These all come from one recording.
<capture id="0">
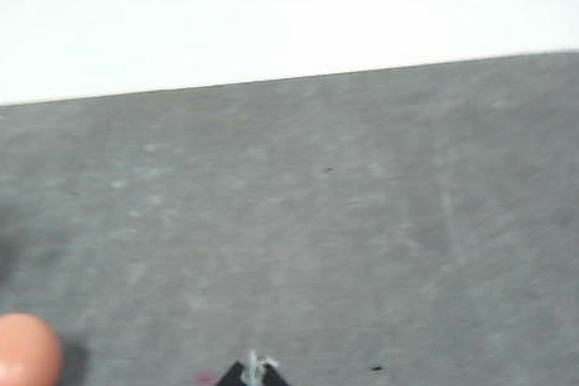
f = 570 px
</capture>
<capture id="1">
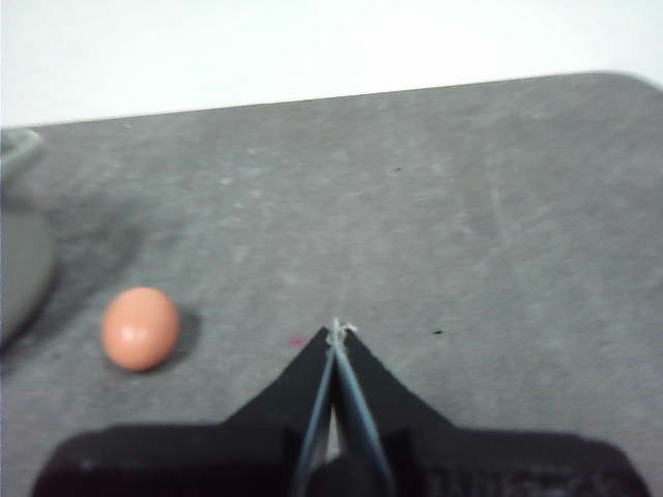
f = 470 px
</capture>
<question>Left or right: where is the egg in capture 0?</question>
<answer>Left</answer>
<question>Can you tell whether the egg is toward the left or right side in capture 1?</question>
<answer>Left</answer>
